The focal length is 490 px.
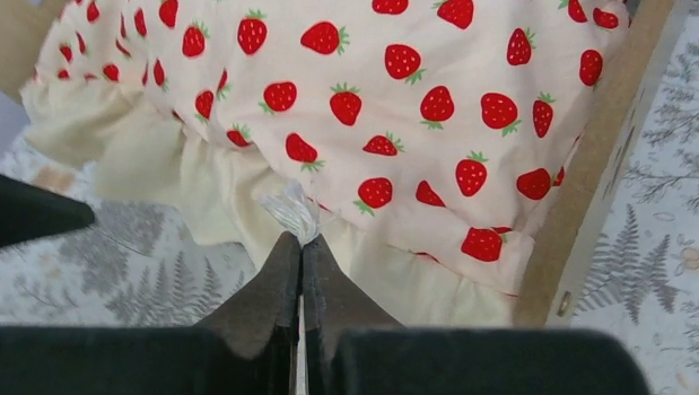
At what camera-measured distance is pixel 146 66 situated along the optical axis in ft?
1.030

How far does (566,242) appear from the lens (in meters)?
0.187

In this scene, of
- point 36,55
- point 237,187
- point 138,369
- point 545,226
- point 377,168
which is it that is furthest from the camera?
point 36,55

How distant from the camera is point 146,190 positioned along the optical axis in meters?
0.322

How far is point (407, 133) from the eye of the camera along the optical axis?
0.786 feet

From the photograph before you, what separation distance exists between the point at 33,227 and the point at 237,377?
217 mm

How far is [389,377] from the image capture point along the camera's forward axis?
0.105 ft

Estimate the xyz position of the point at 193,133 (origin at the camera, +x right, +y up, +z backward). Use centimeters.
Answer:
(-9.5, 3.9, -28.7)

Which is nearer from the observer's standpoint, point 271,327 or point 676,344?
point 271,327

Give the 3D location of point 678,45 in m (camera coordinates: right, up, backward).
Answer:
(0.243, 0.113, -0.380)

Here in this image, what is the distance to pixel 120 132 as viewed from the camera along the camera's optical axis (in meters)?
0.320

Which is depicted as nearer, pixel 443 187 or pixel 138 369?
pixel 138 369

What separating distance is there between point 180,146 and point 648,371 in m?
0.303

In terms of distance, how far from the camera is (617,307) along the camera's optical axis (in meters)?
0.309

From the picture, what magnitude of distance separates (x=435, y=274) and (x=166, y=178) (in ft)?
0.637

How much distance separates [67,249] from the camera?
0.489 m

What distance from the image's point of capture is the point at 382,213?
0.213 metres

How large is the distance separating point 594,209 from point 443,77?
0.085 metres

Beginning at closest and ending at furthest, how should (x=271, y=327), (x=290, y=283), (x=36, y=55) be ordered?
(x=271, y=327), (x=290, y=283), (x=36, y=55)

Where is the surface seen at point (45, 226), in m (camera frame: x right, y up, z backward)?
(-0.141, -0.013, -0.214)

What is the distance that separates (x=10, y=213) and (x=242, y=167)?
111 mm

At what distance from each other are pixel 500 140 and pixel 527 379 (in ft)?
0.676

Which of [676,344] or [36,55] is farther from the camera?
[36,55]
